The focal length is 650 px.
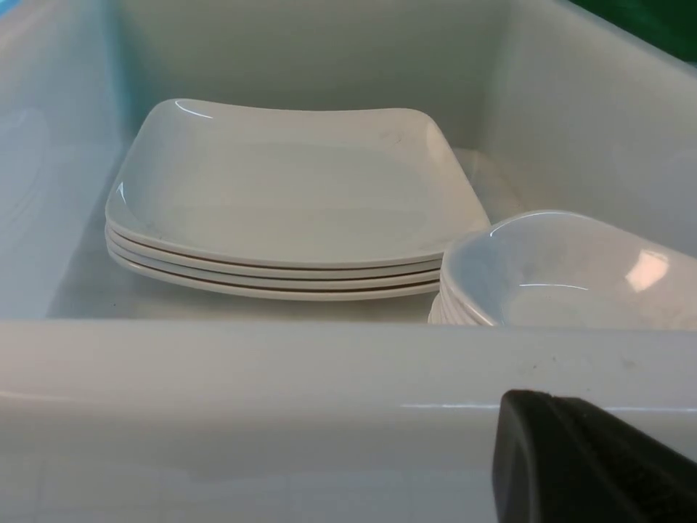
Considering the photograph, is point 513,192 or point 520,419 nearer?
point 520,419

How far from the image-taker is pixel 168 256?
0.35 metres

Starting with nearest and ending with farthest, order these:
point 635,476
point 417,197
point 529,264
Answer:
point 635,476, point 529,264, point 417,197

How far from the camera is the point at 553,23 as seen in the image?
506 mm

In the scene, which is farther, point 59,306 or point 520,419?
point 59,306

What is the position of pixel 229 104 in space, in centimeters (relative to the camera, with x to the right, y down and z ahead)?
(-10.1, -13.3, 55.3)

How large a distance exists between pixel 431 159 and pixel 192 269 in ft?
0.71

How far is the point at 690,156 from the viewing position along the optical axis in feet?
1.16

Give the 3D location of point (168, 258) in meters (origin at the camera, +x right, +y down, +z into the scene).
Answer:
(-0.098, -0.002, 0.353)

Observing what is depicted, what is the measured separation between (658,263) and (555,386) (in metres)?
0.22

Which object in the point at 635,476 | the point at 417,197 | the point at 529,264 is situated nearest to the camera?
the point at 635,476

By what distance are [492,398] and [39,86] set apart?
343 mm

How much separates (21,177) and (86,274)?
7.6cm

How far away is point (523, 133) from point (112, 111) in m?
0.34

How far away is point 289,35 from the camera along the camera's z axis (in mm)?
560

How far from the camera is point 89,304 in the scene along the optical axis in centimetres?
36.9

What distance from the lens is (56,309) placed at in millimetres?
366

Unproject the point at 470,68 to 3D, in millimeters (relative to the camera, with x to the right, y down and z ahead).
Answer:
(107, -170, 591)

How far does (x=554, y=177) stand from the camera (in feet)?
1.60

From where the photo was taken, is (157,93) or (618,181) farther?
(157,93)

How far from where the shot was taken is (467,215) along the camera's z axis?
42.5 centimetres

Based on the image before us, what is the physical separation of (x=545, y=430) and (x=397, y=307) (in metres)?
0.28

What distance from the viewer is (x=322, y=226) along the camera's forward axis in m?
0.42
